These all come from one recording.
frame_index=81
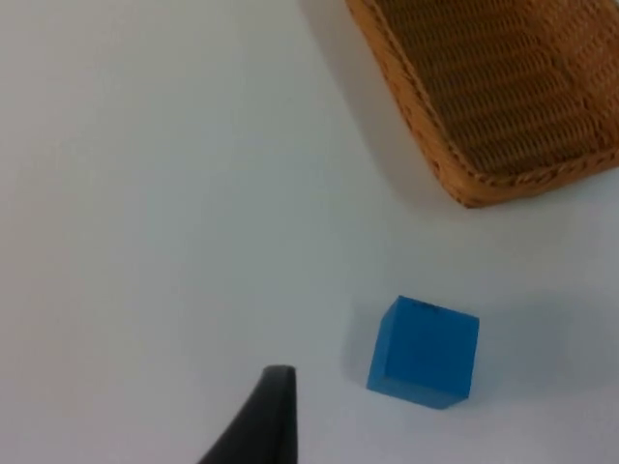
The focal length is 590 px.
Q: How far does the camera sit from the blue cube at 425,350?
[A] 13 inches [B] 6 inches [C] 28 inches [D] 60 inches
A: A
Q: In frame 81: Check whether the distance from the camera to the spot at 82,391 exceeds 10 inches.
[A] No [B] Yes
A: B
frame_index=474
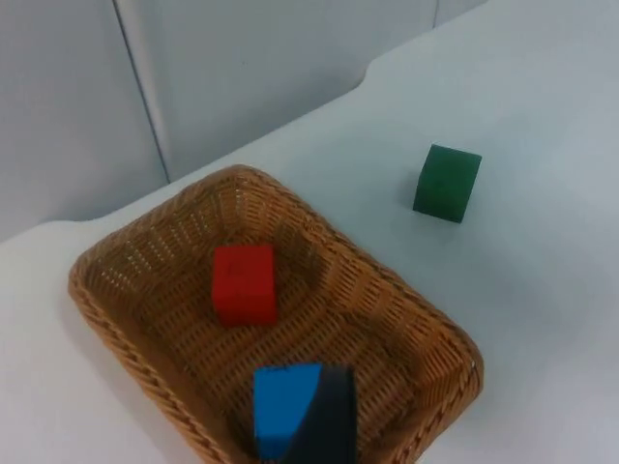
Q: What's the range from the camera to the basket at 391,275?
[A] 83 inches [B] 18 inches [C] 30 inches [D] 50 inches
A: B
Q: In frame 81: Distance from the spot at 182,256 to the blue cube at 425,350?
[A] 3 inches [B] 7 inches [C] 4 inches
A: B
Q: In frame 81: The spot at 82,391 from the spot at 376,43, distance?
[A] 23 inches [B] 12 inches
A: B
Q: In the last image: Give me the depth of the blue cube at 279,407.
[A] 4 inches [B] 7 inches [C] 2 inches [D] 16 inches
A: D
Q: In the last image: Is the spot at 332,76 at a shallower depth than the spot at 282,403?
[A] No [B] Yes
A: A
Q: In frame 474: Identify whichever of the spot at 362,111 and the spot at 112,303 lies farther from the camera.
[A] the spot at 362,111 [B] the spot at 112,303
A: A
